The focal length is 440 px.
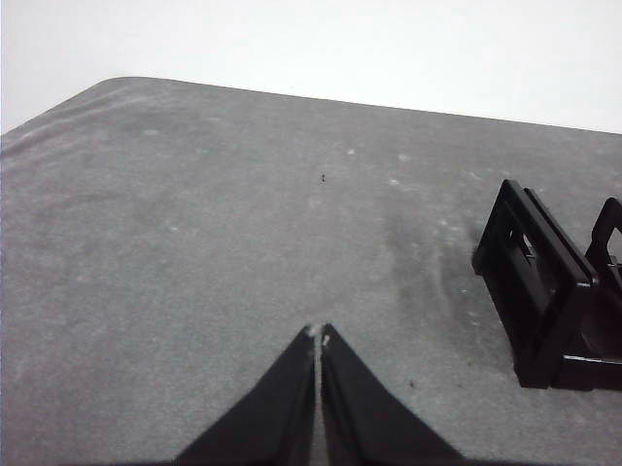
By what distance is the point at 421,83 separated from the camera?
0.67 m

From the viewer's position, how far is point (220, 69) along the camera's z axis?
682 mm

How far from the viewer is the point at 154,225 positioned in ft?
1.19

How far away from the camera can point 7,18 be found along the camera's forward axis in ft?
2.14

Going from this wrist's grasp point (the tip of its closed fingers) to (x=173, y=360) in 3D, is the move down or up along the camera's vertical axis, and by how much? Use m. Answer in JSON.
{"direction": "down", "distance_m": 0.043}

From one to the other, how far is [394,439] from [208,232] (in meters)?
0.31

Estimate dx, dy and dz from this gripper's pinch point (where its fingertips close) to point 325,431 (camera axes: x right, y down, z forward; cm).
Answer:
(0.2, 7.2, 10.4)

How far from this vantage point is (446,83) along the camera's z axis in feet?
2.20

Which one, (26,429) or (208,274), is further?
(208,274)

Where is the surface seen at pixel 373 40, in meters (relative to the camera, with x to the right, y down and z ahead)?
(0.080, -0.281, 0.644)

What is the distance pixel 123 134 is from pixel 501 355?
17.87 inches

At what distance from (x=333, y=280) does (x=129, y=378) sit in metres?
0.15

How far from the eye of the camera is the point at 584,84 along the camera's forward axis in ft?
2.16

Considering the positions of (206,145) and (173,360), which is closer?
(173,360)

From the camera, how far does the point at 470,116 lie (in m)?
0.70

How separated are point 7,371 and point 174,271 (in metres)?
0.11

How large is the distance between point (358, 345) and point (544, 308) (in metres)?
0.11

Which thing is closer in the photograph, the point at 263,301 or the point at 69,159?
the point at 263,301

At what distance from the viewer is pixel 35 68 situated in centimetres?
69.4

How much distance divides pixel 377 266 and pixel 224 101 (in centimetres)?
41.3

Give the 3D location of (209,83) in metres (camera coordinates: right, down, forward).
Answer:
(-0.171, -0.237, 0.696)

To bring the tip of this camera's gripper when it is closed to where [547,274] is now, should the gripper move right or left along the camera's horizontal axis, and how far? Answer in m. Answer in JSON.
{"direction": "right", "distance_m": 0.130}

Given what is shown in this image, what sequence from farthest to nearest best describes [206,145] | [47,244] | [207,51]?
[207,51] > [206,145] > [47,244]

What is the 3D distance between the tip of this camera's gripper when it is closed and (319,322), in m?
0.17

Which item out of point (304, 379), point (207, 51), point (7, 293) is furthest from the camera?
point (207, 51)

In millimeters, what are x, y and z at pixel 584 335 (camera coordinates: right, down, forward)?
(182, 70, 303)

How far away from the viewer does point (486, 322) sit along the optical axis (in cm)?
30.6
